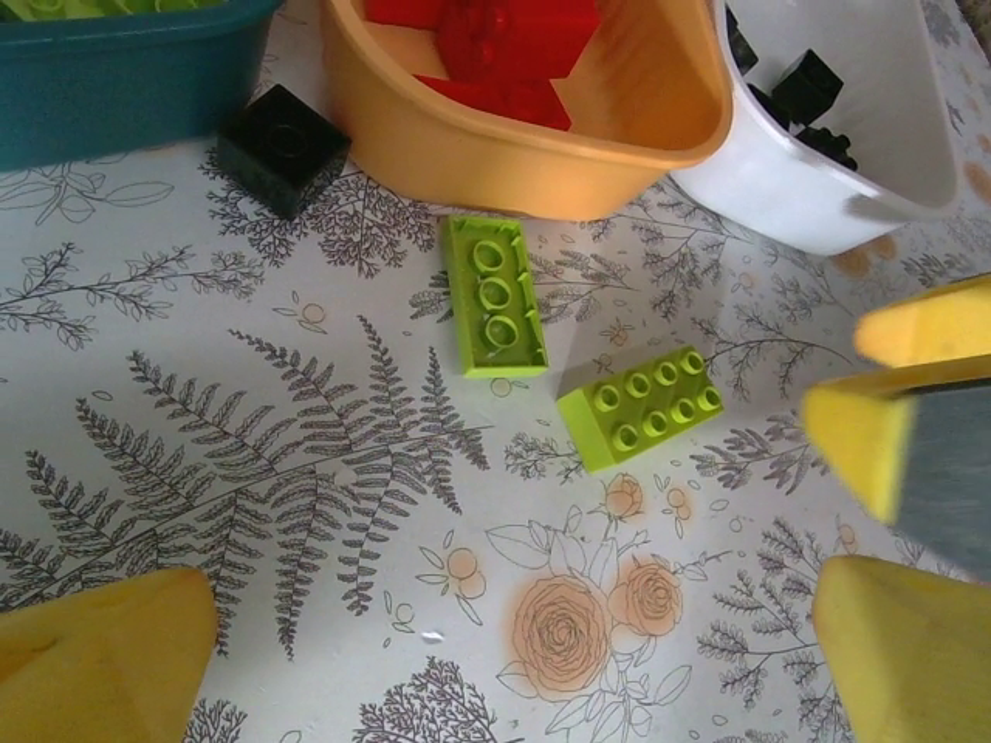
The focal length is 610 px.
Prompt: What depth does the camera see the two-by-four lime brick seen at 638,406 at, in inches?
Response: 9.1 inches.

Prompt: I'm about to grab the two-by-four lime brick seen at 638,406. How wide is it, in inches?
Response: Just about 1.2 inches.

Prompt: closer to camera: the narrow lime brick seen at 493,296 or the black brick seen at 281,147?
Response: The black brick is in front.

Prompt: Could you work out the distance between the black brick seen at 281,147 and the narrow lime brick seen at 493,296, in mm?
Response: It's about 90 millimeters.

